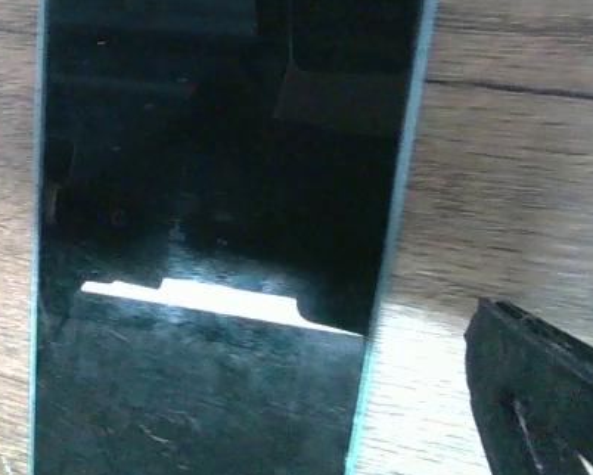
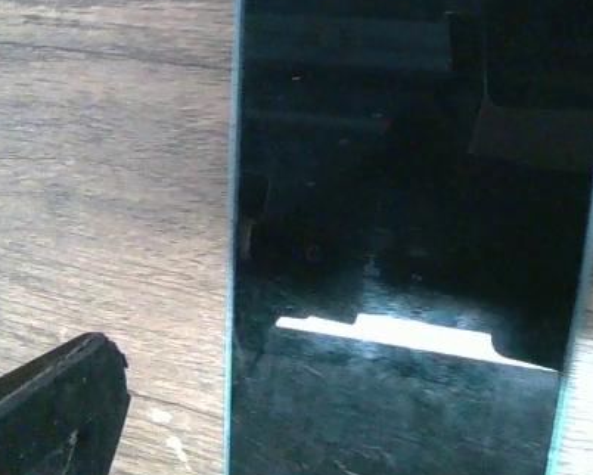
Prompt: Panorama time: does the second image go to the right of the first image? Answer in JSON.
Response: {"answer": "no"}

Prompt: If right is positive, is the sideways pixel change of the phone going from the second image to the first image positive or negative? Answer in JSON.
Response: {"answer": "negative"}

